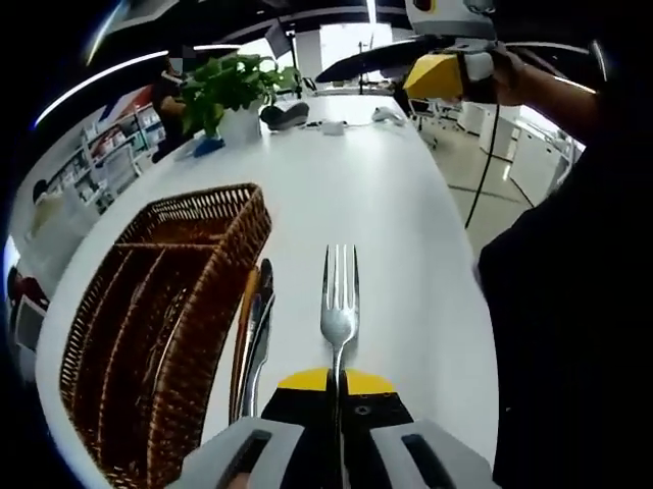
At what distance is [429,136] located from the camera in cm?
244.7

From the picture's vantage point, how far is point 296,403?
72mm

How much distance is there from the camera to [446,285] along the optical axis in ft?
0.591

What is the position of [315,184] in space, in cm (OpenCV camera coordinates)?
(-3.4, -11.7, 30.4)

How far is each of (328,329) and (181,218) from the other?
0.947 feet

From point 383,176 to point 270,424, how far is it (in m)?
0.332

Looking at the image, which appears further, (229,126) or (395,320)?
(229,126)

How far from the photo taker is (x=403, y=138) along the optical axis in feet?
1.480

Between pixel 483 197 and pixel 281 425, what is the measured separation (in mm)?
1998

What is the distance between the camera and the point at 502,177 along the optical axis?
1.753 metres

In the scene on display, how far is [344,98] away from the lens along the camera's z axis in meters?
1.109

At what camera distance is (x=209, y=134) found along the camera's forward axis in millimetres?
472

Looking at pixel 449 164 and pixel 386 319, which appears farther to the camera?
pixel 449 164

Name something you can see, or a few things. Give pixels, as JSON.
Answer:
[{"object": "wicker tray", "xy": [152, 316]}]

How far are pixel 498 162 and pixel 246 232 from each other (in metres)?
3.185

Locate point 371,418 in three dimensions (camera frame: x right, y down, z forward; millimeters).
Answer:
(12, 56, 63)

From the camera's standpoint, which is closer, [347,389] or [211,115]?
[347,389]

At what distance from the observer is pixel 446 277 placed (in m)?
0.186
